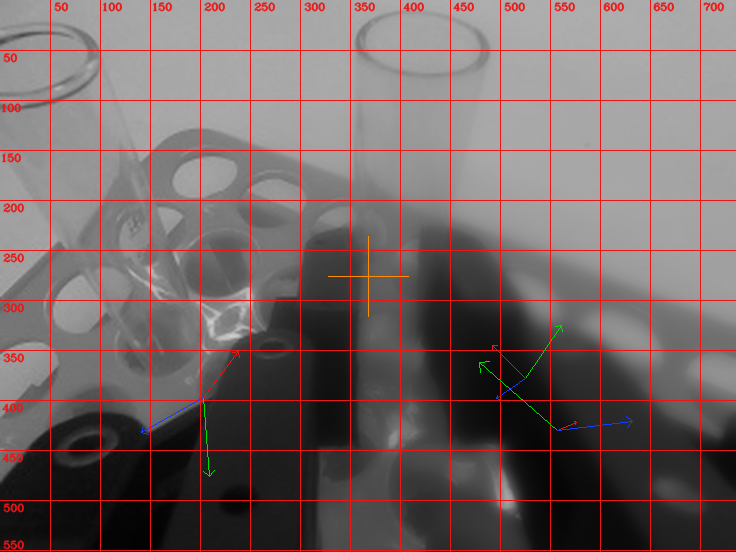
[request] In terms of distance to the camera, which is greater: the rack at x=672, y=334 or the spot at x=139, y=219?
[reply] the rack at x=672, y=334
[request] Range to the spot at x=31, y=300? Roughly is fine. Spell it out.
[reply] twelve centimetres
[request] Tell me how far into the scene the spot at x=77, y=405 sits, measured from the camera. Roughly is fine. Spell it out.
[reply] ten centimetres
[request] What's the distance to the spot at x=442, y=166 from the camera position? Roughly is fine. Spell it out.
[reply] seven centimetres
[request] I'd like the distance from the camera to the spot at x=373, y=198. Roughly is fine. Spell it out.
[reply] seven centimetres
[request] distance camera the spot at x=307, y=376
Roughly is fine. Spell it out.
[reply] seven centimetres
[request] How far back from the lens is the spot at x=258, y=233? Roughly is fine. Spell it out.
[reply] twelve centimetres
